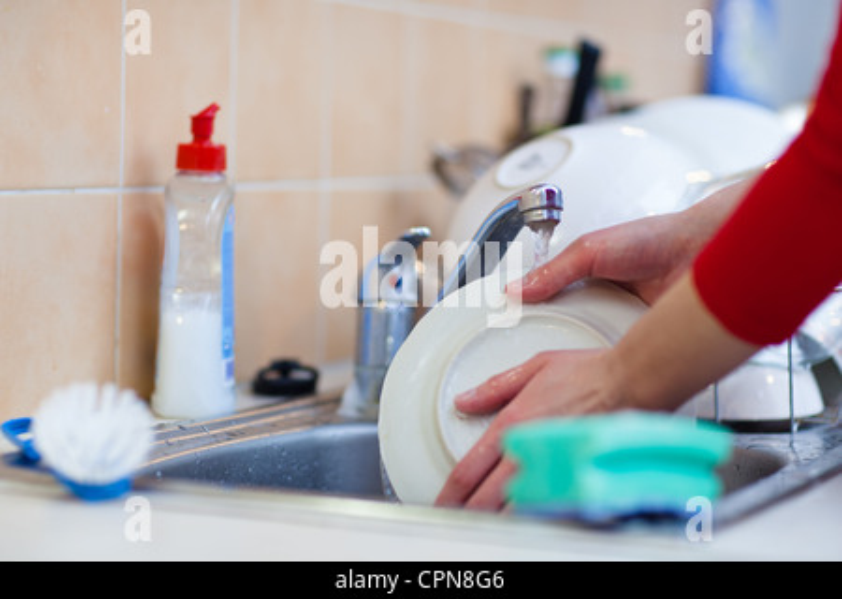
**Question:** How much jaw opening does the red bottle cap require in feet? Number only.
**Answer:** 0.1

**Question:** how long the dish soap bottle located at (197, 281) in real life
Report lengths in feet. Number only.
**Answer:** 0.7

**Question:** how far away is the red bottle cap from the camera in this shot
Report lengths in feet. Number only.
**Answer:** 4.3

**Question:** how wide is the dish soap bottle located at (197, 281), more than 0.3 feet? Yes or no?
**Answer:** No

